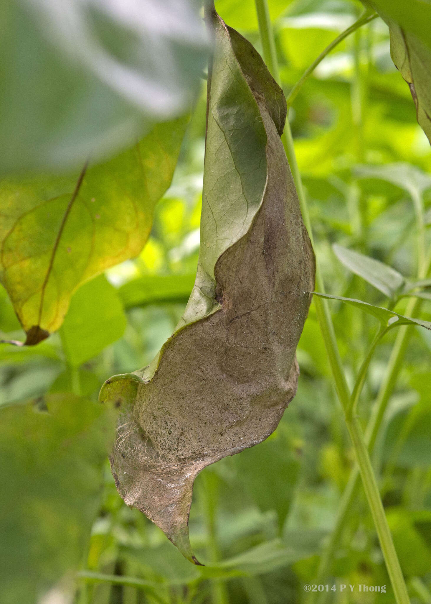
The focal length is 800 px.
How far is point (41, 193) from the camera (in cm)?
18.2
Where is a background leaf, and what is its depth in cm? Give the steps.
Position in the image: (92, 321)
Edge pixels: (72, 365), (108, 283)
Size in the image = √((108 - 72)² + (365 - 283)²) = 90 px
Physical size ≈ 2.6 cm
Distance from the camera = focal length × physical size / size in the image = 800 × 2.6 / 90 = 23.1 cm
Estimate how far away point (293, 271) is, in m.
0.149
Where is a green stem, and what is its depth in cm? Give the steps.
Position in the image: (370, 436)
Edge pixels: (310, 601), (418, 299)
Size in the image = √((418 - 310)² + (601 - 299)²) = 321 px
Physical size ≈ 8.6 cm
Distance from the camera = focal length × physical size / size in the image = 800 × 8.6 / 321 = 21.4 cm
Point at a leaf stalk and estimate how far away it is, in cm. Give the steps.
Position in the image: (327, 51)
Edge pixels: (286, 101), (371, 8)
Size in the image = √((371 - 286)² + (101 - 8)²) = 126 px
Physical size ≈ 2.7 cm
Distance from the camera = focal length × physical size / size in the image = 800 × 2.7 / 126 = 17.1 cm
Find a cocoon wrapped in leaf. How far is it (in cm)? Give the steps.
Position in the image: (223, 305)
Edge pixels: (173, 542), (261, 60)
Size in the image = √((261 - 173)² + (542 - 60)²) = 490 px
Physical size ≈ 8.9 cm
Distance from the camera = focal length × physical size / size in the image = 800 × 8.9 / 490 = 14.5 cm
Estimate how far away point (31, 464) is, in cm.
12.7
